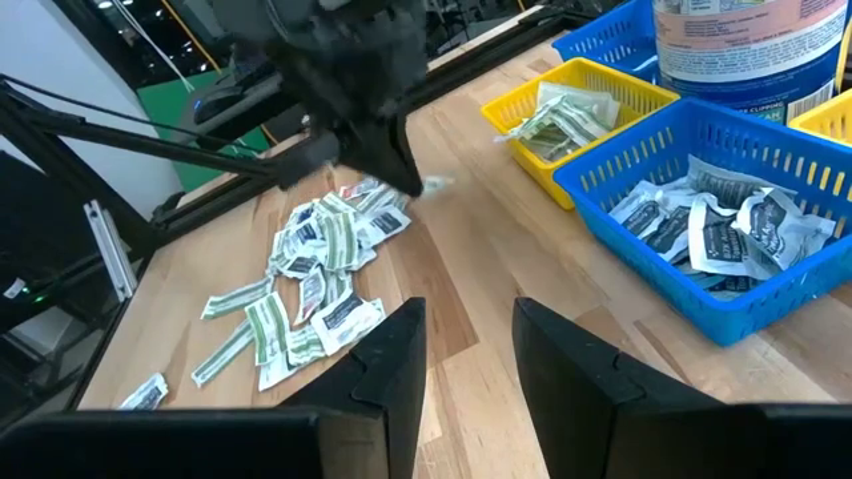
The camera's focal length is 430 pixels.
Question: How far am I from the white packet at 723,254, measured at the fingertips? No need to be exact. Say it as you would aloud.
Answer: nineteen centimetres

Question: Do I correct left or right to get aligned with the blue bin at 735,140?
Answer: right

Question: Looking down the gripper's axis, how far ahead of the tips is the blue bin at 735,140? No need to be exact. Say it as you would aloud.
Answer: eighteen centimetres

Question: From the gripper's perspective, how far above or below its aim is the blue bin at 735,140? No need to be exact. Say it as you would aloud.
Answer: two centimetres up

